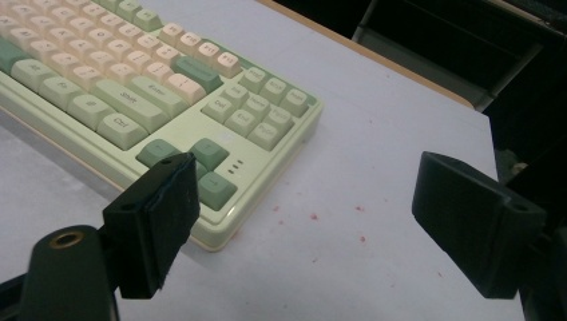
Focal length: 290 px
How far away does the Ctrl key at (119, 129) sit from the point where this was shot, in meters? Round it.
0.17 meters
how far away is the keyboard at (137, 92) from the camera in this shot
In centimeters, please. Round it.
19 centimeters
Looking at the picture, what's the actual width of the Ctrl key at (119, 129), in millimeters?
22 millimeters
